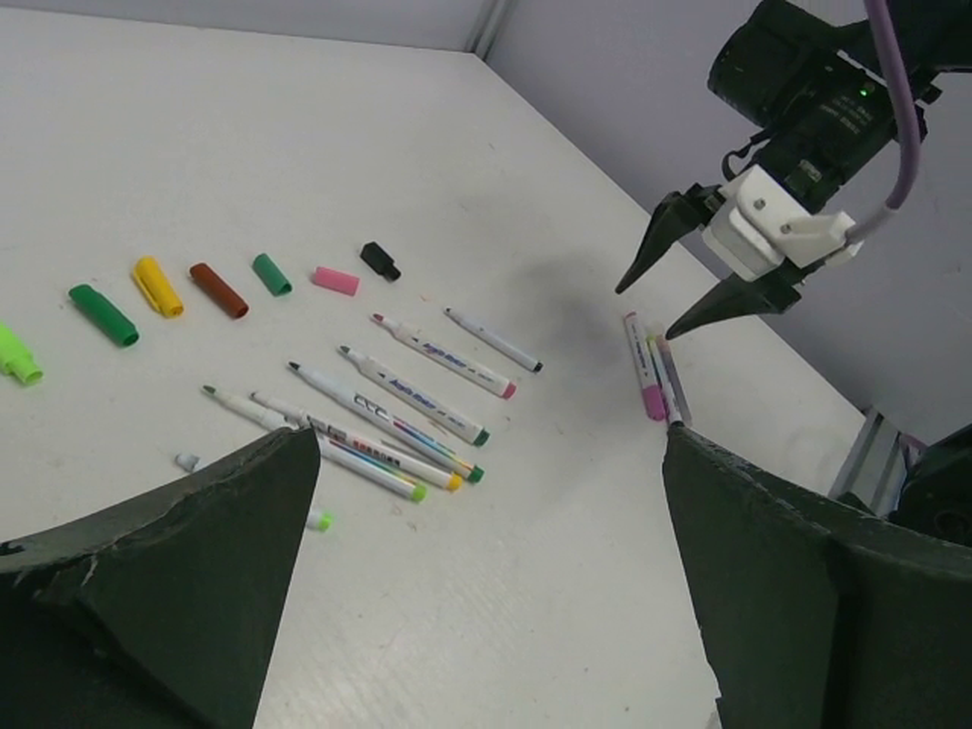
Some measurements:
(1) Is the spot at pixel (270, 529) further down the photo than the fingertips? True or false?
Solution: True.
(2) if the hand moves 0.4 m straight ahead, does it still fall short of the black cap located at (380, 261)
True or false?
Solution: False.
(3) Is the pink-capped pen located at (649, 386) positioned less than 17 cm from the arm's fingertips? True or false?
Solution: False.
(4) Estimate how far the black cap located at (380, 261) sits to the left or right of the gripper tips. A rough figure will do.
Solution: 0.08 m to the left.
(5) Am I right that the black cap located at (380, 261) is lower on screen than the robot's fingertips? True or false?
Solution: False.
